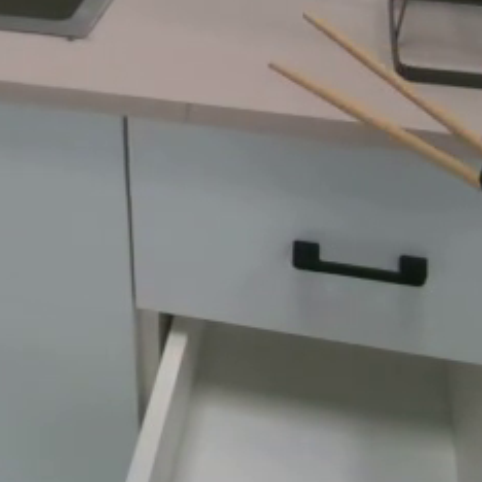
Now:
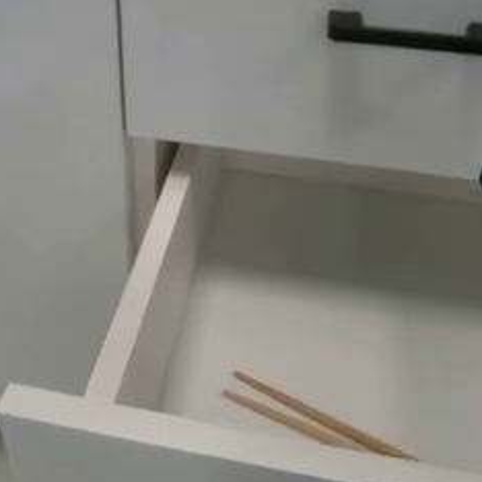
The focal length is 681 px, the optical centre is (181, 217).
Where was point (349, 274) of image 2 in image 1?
[319, 392]
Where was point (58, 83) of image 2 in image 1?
[81, 271]
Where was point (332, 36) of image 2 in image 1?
[296, 265]
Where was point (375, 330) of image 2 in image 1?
[339, 446]
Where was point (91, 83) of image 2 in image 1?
[108, 273]
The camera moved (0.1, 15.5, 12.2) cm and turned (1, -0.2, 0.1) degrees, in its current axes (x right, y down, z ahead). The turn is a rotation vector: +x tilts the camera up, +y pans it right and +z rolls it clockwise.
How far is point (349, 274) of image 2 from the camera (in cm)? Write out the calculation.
Same point in image 1: (319, 392)
Lens distortion: small
With the camera's turn undone = (319, 392) rotated by (-1, 0.2, -0.1) degrees = (322, 405)
Shift in y = 405 - 274 = 131 px
Pixels from centre = 405 - 217 = 188 px
Depth = (focal length * move down - pixels from centre * move ahead) / shift = (681 * 15.5 - 188 * 12.2) / 131 = (10555.5 - 2293.6) / 131 = 8261.9 / 131 = 63.1 cm
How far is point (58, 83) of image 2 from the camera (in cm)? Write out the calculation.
Same point in image 1: (81, 271)
Lens distortion: small
With the camera's turn undone = (81, 271) rotated by (-1, 0.2, -0.1) degrees = (83, 283)
Shift in y = 283 - 83 = 200 px
Pixels from centre = 283 - 217 = 66 px
Depth = (focal length * move down - pixels from centre * move ahead) / shift = (681 * 15.5 - 66 * 12.2) / 200 = (10555.5 - 805.2) / 200 = 9750.3 / 200 = 48.8 cm
